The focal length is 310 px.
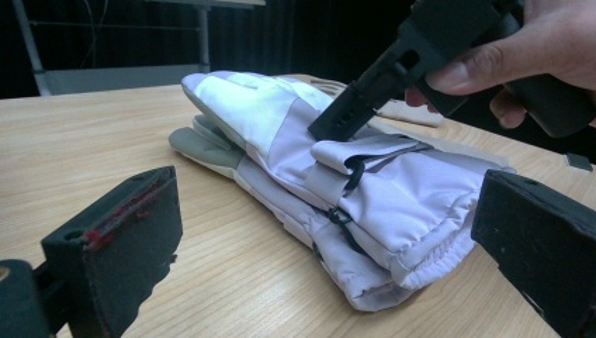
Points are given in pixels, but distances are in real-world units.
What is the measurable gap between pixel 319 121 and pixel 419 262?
10.4cm

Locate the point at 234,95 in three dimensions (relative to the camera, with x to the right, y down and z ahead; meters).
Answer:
(-0.047, -0.054, 0.222)

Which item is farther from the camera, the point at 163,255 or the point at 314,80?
the point at 314,80

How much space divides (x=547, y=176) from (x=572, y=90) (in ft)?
0.682

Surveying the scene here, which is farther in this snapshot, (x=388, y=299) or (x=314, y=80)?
(x=314, y=80)

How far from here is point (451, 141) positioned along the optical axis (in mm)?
387

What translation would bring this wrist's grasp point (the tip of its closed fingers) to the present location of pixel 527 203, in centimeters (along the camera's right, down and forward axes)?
(4.6, 0.1, -4.0)

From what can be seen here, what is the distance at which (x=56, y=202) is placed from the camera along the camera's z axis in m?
0.209

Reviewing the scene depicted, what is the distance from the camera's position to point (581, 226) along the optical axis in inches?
2.45

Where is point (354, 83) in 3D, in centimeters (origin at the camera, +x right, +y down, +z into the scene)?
(3.2, -4.8, 17.0)

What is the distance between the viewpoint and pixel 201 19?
1.195m

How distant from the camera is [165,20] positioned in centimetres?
119.0

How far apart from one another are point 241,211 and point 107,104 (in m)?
0.290

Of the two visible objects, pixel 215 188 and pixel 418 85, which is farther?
pixel 215 188

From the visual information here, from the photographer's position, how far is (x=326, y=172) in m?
0.168

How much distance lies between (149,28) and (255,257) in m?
1.296

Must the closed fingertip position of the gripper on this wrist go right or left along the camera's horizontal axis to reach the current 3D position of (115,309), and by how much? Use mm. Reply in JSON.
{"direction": "left", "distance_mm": 48}

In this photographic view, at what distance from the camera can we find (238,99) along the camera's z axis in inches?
8.63

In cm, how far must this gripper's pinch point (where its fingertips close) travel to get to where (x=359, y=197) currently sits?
4.5

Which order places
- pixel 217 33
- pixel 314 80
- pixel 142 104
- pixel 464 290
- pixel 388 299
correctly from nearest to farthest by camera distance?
pixel 388 299, pixel 464 290, pixel 142 104, pixel 314 80, pixel 217 33

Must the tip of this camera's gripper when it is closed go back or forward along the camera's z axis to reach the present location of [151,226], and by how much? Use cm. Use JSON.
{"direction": "back", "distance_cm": 3.8}

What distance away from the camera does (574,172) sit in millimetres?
335

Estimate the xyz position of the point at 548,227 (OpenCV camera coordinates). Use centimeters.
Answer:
(5.7, 1.3, 6.8)

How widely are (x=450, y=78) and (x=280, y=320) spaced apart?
0.145 meters

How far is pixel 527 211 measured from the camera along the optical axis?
0.241 feet

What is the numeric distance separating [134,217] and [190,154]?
0.199 m

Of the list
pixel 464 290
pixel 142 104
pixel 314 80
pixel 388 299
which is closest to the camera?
pixel 388 299
